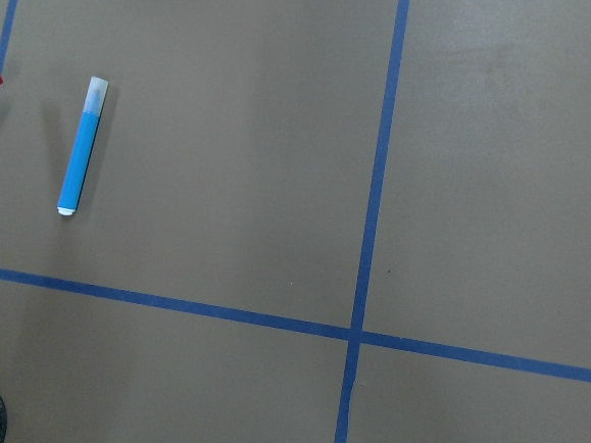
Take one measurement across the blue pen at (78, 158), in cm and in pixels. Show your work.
Real span ≈ 13.2 cm
Edge pixels: (65, 214), (99, 78)
Apparent span = √((99 − 65)² + (214 − 78)²) = 140 px
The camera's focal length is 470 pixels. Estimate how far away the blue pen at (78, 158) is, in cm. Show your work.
Depth = focal length × real span / apparent span = 470 × 13.2 / 140 = 44.3 cm
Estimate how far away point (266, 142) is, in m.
0.428
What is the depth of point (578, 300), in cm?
37.4
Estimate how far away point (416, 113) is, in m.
0.411
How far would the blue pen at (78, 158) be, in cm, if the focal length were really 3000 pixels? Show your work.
Depth = focal length × real span / apparent span = 3000 × 13.2 / 140 = 282.9 cm
